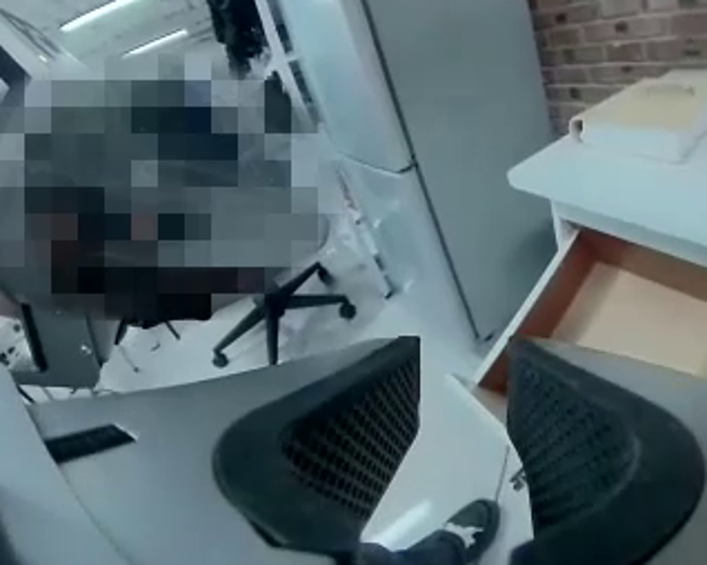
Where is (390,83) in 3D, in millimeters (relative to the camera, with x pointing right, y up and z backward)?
(54, 394, -606)

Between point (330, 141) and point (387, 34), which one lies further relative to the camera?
point (330, 141)

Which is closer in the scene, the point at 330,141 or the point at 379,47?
the point at 379,47

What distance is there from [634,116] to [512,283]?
2.564 feet

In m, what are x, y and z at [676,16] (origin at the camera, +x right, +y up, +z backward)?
(0.642, 0.521, -0.328)

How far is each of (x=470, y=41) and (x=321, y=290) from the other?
4.376ft

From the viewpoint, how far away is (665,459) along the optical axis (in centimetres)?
4.5

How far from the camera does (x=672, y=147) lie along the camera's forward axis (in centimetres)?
22.7

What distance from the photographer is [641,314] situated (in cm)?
38.3

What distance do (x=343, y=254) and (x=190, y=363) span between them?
95.1cm

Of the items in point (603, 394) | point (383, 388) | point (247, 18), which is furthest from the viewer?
point (247, 18)

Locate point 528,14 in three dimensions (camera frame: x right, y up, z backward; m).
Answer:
(0.419, 0.692, -0.609)

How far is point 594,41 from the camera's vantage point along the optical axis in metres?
0.54

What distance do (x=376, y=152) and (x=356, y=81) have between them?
17.6cm

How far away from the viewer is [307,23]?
698 mm

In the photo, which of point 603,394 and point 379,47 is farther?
point 379,47

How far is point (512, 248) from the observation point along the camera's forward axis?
37.15 inches

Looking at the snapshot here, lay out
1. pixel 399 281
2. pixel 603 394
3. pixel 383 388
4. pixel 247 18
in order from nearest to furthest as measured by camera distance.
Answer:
pixel 603 394, pixel 383 388, pixel 247 18, pixel 399 281

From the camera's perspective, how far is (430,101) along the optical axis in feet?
2.12

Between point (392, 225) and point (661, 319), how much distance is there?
0.75 m

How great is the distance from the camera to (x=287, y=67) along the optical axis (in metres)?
0.97

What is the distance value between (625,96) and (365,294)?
1.32 meters

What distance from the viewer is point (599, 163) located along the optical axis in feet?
1.00
